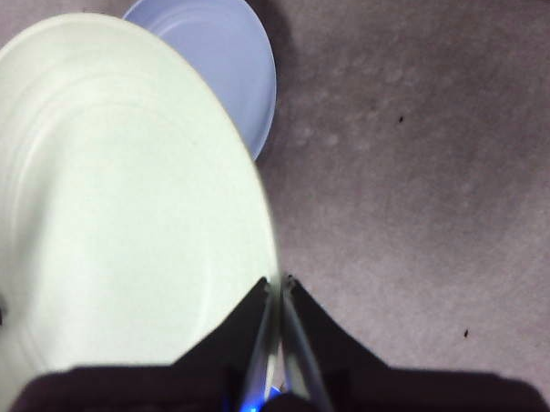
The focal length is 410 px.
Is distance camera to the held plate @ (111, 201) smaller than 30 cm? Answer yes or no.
yes
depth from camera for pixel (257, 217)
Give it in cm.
I'd say 13.9 cm.
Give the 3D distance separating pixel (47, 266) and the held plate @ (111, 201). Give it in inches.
Around 1.9 in.
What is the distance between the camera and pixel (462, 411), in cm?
5.4 cm or so.
